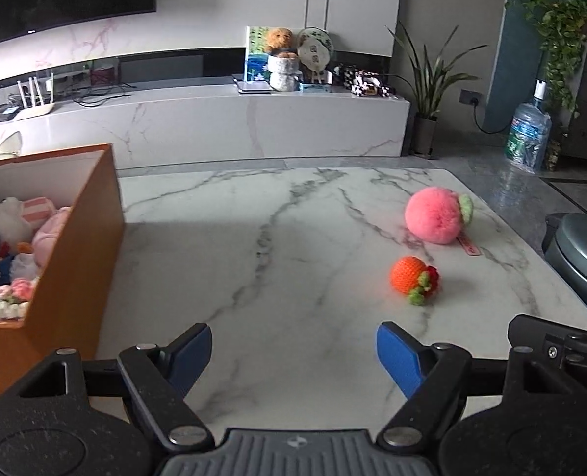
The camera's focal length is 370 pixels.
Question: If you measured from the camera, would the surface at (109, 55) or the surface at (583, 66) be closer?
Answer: The surface at (109, 55).

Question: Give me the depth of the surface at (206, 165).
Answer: 159cm.

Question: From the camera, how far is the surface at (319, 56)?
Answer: 160cm.

